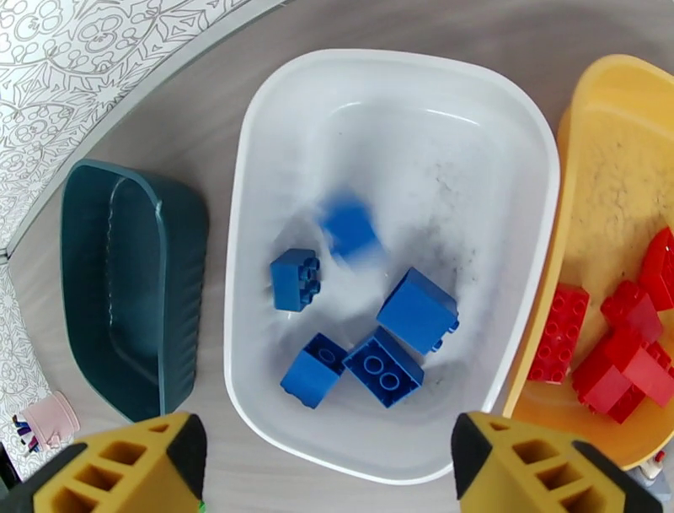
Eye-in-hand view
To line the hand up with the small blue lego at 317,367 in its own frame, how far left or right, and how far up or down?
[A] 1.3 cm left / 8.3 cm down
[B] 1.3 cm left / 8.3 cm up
A
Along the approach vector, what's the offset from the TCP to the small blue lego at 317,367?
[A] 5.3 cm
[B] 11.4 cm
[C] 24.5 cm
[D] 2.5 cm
B
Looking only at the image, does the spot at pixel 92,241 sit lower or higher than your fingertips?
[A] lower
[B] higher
B
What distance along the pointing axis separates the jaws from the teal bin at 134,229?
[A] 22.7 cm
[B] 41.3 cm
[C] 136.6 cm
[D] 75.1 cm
A
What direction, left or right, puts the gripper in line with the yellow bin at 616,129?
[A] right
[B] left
A
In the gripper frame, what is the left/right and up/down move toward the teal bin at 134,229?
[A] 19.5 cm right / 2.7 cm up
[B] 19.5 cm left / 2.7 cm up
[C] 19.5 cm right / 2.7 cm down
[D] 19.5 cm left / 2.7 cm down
D
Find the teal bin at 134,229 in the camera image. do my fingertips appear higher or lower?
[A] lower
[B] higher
A
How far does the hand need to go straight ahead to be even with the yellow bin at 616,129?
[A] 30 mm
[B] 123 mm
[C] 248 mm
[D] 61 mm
B
